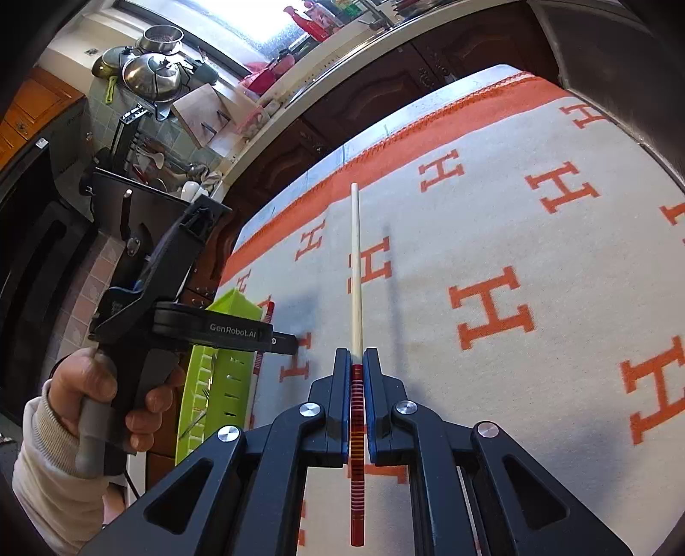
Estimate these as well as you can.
The range offset of the point at x=482, y=128 beyond the point at x=499, y=277 is 6.4cm.
Looking through the camera, the point at x=521, y=350 is about 12.0cm away.
Going straight from the point at x=482, y=128 to the point at x=318, y=128 covers 56.4cm.
